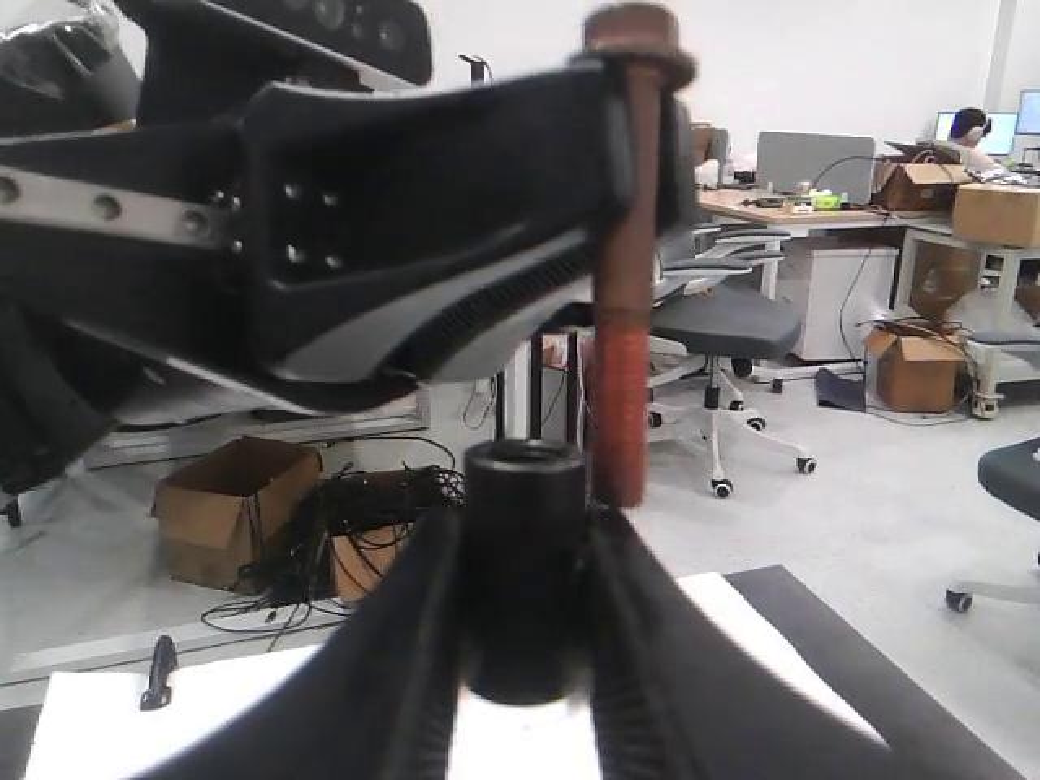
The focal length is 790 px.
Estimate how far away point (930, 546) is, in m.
2.236
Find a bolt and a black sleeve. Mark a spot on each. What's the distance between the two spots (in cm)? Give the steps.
Bolt: pixel (623, 372), depth ≈ 11.4 cm
Black sleeve: pixel (525, 488), depth ≈ 10.3 cm
Gap across the image ≈ 2.0 cm
Depth gap = 11.4 - 10.3 = 1.1 cm
Total distance = sqrt(gap across the image^2 + depth gap^2) = sqrt(2.0^2 + 1.1^2) = 2.3 cm
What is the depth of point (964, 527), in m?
2.332
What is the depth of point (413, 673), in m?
0.076
